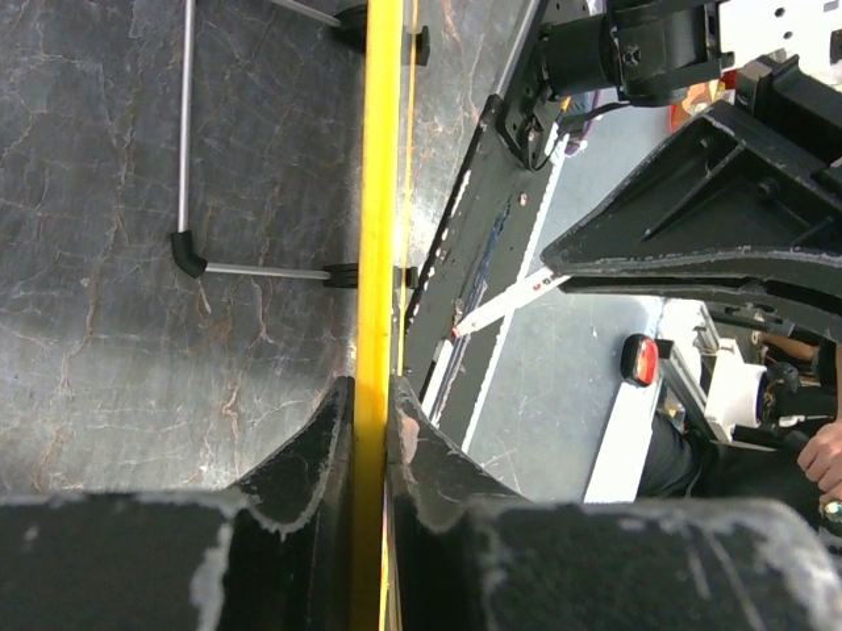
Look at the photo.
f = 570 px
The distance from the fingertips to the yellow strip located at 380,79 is 7.8 centimetres.
